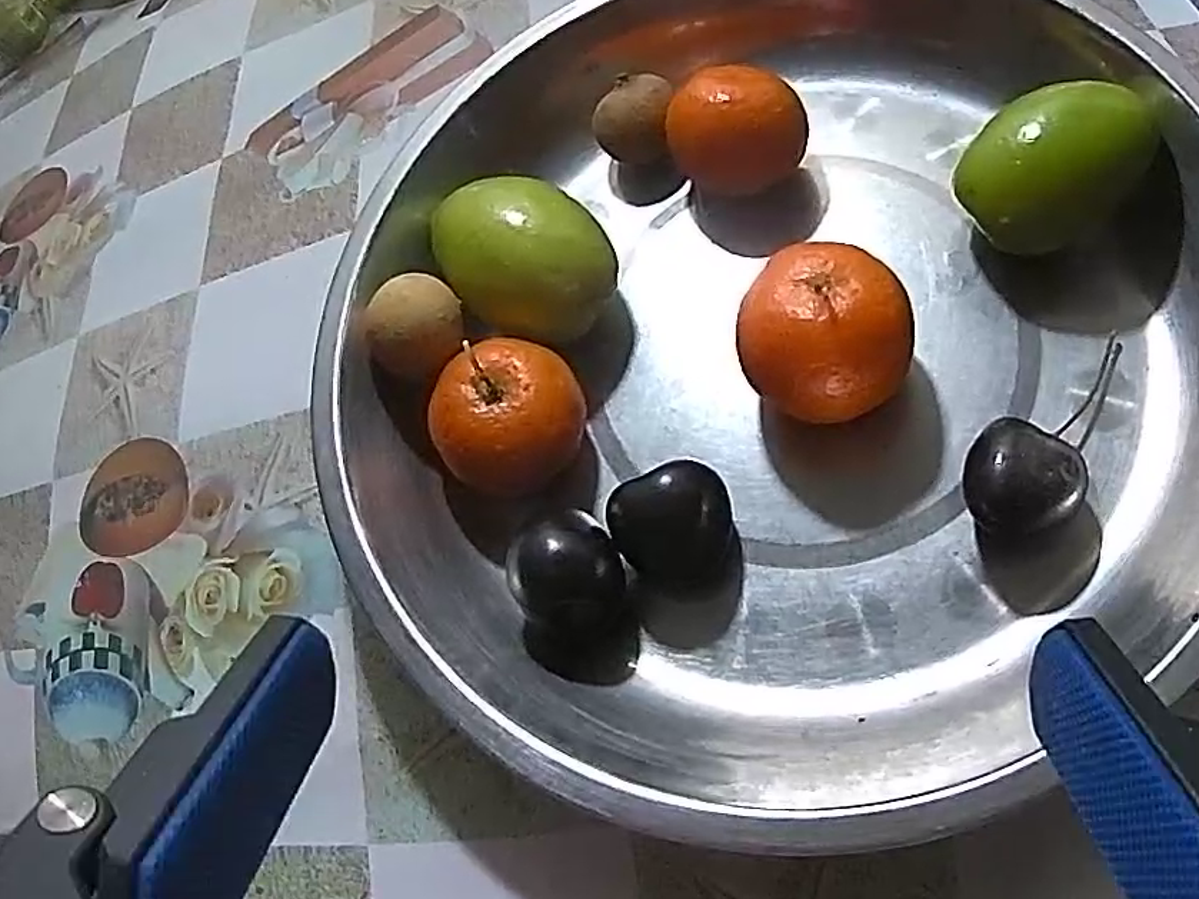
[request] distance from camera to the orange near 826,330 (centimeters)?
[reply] roughly 17.8cm
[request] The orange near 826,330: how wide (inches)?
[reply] roughly 1.5in
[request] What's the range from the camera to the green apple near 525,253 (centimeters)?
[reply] roughly 20.6cm
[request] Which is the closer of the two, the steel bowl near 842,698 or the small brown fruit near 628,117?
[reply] the steel bowl
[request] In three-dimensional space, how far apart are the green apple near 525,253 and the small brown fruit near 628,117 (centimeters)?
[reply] roughly 5.9cm
